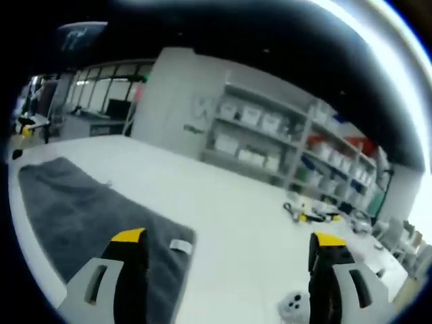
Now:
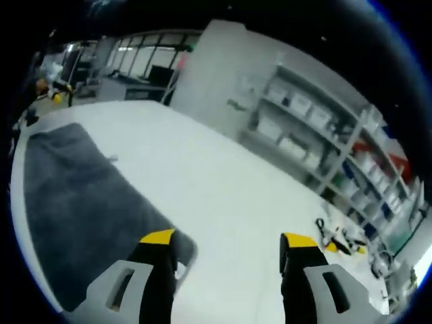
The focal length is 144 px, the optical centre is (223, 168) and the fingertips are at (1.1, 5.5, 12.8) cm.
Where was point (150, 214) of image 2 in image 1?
[157, 220]
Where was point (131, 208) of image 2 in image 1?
[139, 216]
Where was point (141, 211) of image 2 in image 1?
[148, 218]
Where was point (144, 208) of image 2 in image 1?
[149, 216]
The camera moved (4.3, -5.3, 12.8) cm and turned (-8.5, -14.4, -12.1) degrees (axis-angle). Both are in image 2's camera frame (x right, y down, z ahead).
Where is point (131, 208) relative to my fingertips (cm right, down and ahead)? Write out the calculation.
Same point in image 1: (139, 216)
Lens distortion: large, but it mostly cancels out here
Without the rotation = (139, 216) rotated by (8.5, 14.4, 12.1) degrees = (179, 177)
Parallax in x = 179 − 131 = 48 px
Pixels from centre = 179 − 223 = -44 px
Depth = (focal length × move right − pixels from centre × move ahead) / parallax = (144 × 4.3 − (-44) × 12.8) / 48 = (619.2 − (-563.2)) / 48 = 1182.4 / 48 = 24.6 cm
Right of the camera ≈ -19.0 cm
Down from the camera ≈ 8.3 cm
Offset = (right, down, depth) − fingertips = (-19.0, 8.3, 24.6) − (1.1, 5.5, 12.8) = (-20.1, 2.8, 11.8) cm
Would closing now pinch that exact spot? no
